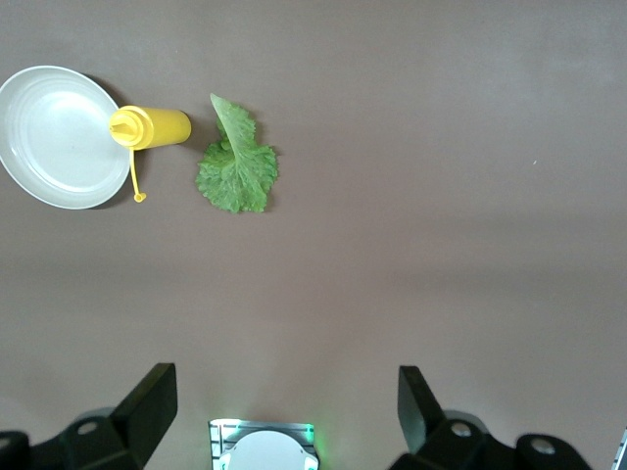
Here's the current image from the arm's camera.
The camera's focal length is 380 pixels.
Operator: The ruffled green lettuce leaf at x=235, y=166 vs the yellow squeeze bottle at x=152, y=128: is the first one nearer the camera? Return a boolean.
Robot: false
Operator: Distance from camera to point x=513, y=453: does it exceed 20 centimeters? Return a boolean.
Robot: false
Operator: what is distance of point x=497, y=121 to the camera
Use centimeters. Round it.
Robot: 54 centimeters
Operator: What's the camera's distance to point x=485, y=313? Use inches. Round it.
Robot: 25 inches
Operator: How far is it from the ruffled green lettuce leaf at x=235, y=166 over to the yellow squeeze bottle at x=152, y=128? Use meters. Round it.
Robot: 0.14 meters
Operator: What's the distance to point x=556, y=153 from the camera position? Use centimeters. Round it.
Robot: 55 centimeters
